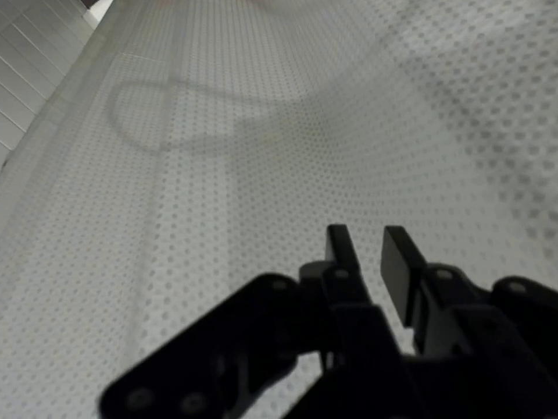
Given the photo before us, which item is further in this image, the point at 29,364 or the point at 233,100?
the point at 233,100

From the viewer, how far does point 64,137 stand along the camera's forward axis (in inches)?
20.77

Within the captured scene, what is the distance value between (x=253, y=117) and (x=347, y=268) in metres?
0.289

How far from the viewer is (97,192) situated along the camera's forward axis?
43.4 centimetres

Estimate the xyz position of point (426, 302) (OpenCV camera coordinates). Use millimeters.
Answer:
(43, 27, 124)

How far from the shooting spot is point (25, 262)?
1.245ft

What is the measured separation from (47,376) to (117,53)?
0.551m

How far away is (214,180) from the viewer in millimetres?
317

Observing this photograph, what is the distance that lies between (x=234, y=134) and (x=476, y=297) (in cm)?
28.5

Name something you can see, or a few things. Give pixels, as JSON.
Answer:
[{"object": "dotted fabric", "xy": [199, 192]}]

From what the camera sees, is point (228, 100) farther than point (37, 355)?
Yes

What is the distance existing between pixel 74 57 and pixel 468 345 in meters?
1.442

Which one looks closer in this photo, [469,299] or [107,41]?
[469,299]

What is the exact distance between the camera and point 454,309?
10.2 cm

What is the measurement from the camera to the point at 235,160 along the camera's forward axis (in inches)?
13.50

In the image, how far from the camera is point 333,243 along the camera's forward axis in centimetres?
15.0

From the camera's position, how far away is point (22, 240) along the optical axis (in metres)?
0.404

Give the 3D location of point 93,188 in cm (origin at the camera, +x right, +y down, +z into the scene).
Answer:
(-18.7, -2.1, 43.8)
